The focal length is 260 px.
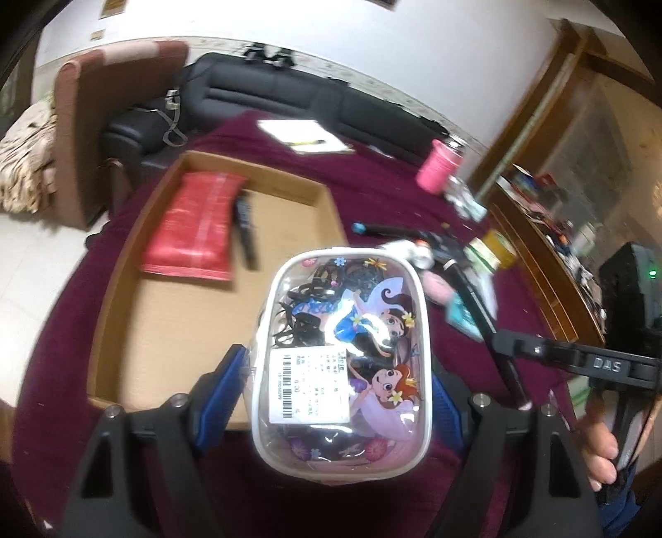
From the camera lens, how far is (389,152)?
1452 mm

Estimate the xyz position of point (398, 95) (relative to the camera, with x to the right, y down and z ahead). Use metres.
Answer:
(0.468, -1.256, 1.368)

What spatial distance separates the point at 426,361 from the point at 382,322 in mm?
24

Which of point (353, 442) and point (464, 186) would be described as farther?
point (464, 186)

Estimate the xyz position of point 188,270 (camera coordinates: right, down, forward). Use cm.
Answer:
(-12.4, -0.7, 19.7)

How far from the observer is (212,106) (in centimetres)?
106.4

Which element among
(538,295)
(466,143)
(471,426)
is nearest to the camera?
(471,426)

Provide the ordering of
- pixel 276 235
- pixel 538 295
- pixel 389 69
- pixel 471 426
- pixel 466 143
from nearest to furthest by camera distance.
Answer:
pixel 471 426
pixel 276 235
pixel 466 143
pixel 538 295
pixel 389 69

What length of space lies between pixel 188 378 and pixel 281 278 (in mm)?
120

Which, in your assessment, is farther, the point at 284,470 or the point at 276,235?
the point at 276,235

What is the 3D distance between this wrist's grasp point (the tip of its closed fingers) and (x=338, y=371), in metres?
0.039

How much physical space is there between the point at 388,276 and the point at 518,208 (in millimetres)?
1526

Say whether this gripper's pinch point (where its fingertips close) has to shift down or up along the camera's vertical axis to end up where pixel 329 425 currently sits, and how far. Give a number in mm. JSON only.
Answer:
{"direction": "down", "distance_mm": 19}

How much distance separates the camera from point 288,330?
10.2cm

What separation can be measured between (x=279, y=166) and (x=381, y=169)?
0.312m

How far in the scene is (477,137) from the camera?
1.556 m

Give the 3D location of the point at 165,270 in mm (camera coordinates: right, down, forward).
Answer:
(-143, -7, 187)

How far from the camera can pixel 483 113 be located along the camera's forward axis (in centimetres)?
139.5

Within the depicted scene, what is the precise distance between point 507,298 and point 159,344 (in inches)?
24.27

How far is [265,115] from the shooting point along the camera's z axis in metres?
0.587

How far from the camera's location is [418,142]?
1445 mm

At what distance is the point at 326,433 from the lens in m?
0.082

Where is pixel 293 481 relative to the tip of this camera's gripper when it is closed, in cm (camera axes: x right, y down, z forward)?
(-2.7, 11.5, 1.1)

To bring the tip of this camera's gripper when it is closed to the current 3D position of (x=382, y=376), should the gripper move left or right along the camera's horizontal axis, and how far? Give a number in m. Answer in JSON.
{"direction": "right", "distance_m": 0.020}

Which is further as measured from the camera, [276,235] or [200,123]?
[200,123]

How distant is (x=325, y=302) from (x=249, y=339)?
11.9 centimetres

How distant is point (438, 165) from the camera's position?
59.7 centimetres
